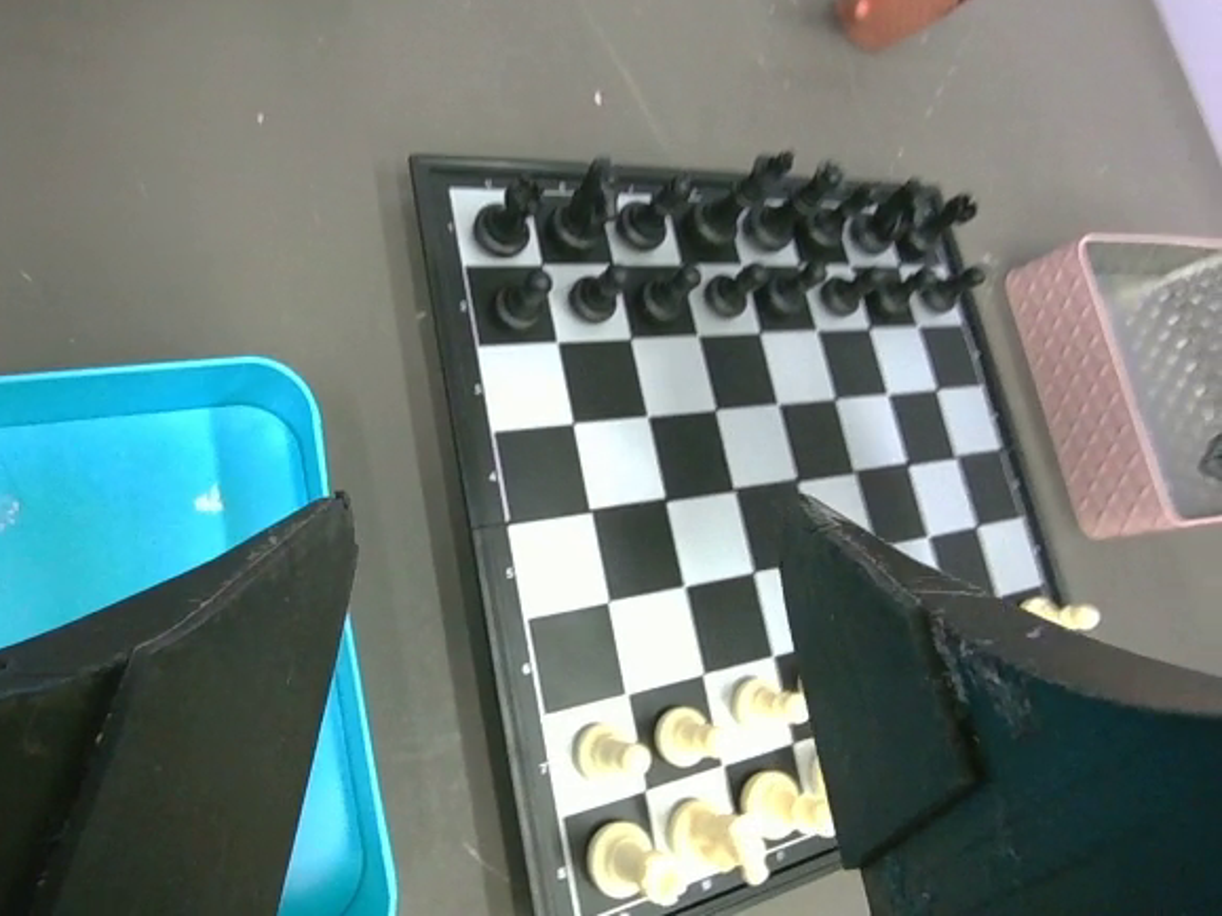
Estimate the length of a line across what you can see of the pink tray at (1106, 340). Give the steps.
Actual size ≈ 17.9 cm
Opposite edges: (1114, 235), (1114, 535)
Apparent size = 535 - 235 = 300 px
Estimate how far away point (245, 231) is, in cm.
32.8
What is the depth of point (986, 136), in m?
0.550
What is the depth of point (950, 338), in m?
0.444
